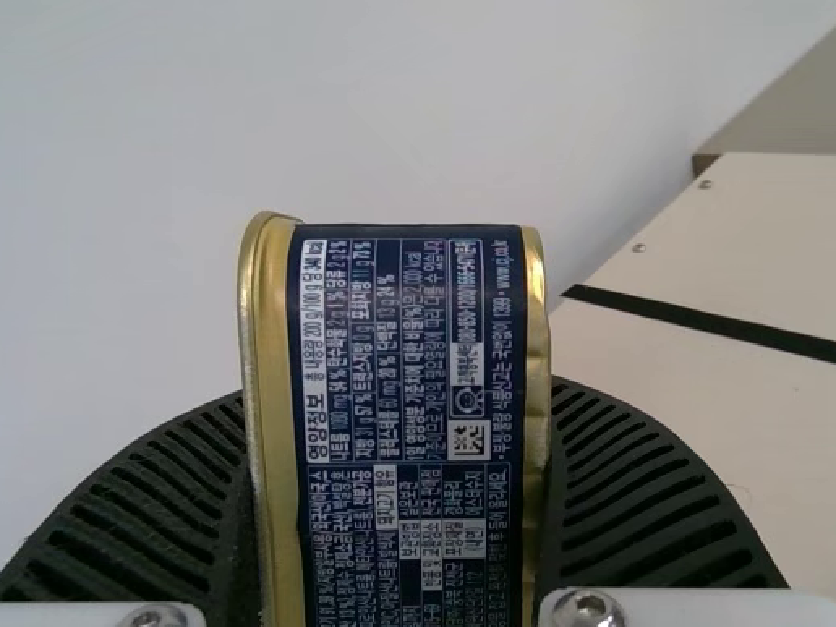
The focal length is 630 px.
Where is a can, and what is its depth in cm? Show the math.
Location: (396, 341)
Edges: (251, 469), (548, 447)
Span in pixels = sqrt((548 - 251)**2 + (469 - 447)**2) = 298 px
True span ~ 4.7 cm
Distance = focal length * true span / span in pixels = 630 * 4.7 / 298 = 9.9 cm
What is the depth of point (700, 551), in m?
0.08
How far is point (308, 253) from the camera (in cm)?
9.7
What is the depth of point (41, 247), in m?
0.39
